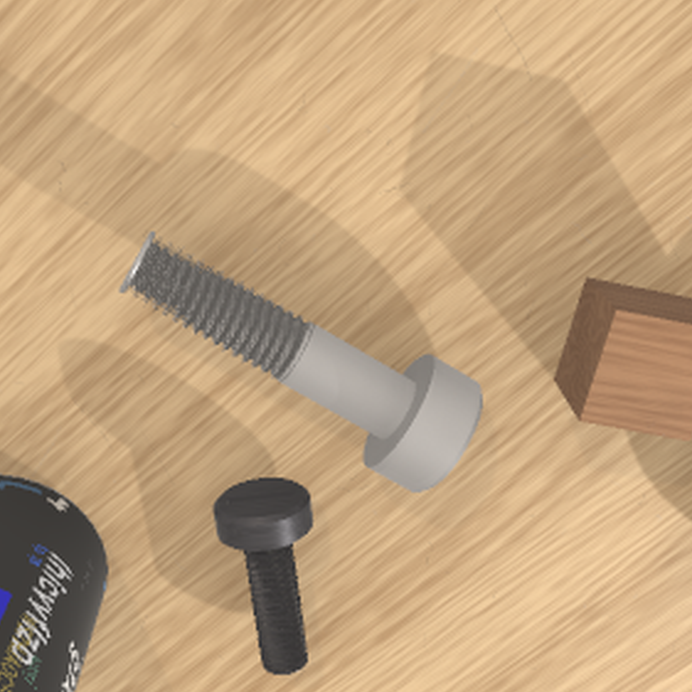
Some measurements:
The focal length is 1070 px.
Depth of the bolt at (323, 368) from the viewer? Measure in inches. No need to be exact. 12 in
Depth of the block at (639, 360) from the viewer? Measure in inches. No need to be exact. 12 in
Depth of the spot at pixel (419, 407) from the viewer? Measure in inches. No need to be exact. 12 in
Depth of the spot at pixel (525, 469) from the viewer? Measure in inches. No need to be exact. 14 in
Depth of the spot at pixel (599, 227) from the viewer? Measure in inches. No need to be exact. 13 in
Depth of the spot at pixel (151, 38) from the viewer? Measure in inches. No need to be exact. 12 in
